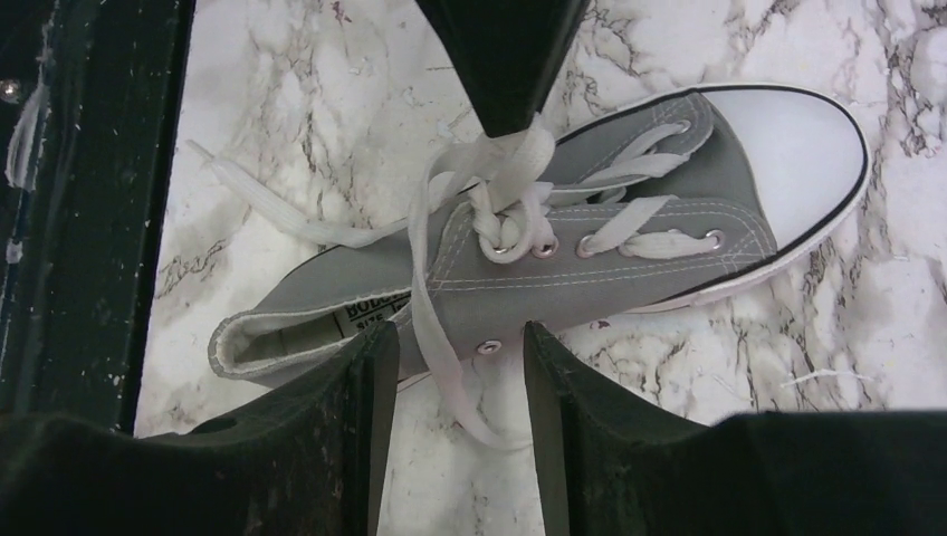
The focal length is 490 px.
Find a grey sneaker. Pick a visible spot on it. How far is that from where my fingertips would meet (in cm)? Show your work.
Where the fingertips would meet: pixel (458, 332), depth ≈ 14.9 cm
Grey sneaker: pixel (642, 218), depth ≈ 16.6 cm
Forward = object depth - fingertip depth = 16.6 - 14.9 = 1.7 cm
Right of the fingertips ≈ 6.2 cm
Down from the fingertips ≈ -3.7 cm
Distance = √(forward² + right² + down²) = √(1.7² + 6.2² + (-3.7)²) = 7.4 cm
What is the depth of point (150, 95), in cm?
24.0
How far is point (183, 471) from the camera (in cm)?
4.5
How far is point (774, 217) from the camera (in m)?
0.177
